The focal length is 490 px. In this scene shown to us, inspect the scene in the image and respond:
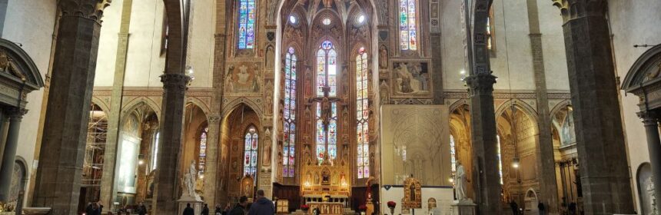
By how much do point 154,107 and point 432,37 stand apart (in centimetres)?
1644

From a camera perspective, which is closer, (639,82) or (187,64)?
(639,82)

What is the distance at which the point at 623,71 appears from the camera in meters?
18.8

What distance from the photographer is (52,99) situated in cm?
1104

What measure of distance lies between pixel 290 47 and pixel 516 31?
15.8 meters

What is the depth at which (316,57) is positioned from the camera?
3712 centimetres

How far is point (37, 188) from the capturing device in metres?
10.6

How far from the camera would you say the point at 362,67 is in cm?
3591

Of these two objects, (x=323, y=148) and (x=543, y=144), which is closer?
(x=543, y=144)

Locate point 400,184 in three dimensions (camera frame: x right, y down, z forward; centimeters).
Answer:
(363, 398, 2523)

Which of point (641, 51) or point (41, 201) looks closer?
point (41, 201)

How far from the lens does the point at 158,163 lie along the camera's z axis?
57.1 feet

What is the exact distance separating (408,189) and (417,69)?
27.9 feet

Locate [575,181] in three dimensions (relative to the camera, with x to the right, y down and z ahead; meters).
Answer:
(14.31, 4.34, 28.62)

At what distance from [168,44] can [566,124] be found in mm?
23962

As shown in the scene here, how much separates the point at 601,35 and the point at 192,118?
86.3 ft

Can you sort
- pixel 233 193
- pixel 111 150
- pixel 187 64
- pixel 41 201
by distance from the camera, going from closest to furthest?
1. pixel 41 201
2. pixel 187 64
3. pixel 111 150
4. pixel 233 193

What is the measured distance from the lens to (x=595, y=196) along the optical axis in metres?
10.3

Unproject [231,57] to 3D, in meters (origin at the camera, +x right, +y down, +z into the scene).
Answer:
(-5.90, -2.96, 29.27)

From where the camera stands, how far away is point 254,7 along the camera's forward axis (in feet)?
99.7

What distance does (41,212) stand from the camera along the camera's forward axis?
10195 mm

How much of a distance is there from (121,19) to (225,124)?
8753 millimetres

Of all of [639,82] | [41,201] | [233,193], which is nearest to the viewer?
[41,201]
